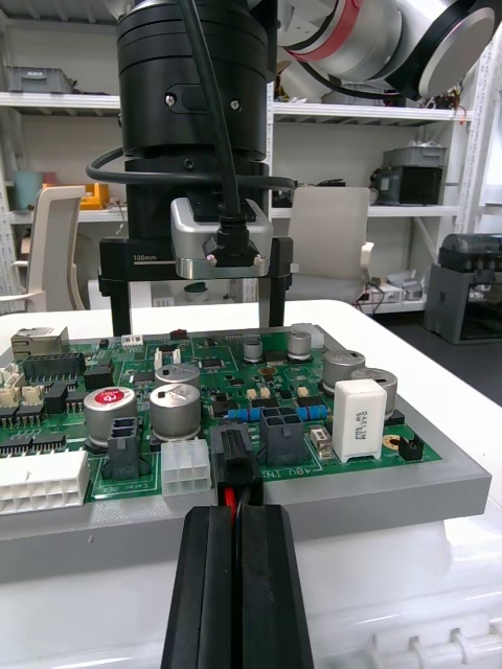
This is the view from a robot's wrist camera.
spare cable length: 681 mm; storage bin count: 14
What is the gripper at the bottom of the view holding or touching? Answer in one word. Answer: Connector
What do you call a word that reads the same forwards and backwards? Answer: A palindrome
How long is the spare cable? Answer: 681 mm
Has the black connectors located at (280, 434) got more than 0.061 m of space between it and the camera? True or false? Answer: true
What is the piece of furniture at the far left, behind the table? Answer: It is an office chair with a light-coloured back.
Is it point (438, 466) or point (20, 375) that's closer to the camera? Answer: point (438, 466)
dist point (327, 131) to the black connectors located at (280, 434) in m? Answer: around 3.18 m
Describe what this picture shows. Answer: A gripper works at the edge of a green circuit board in a grey tray on a white table, with a robot arm, chairs and shelves behind it.
